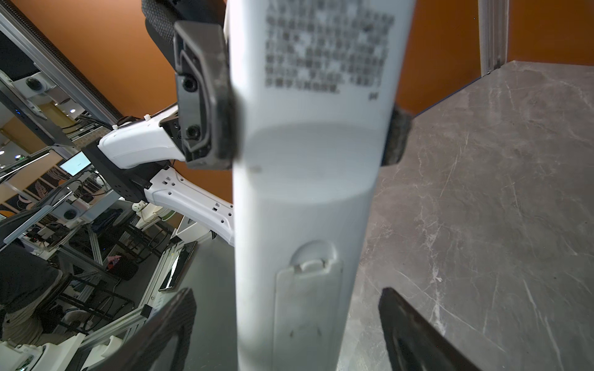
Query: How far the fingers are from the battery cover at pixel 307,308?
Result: Around 2.1 cm
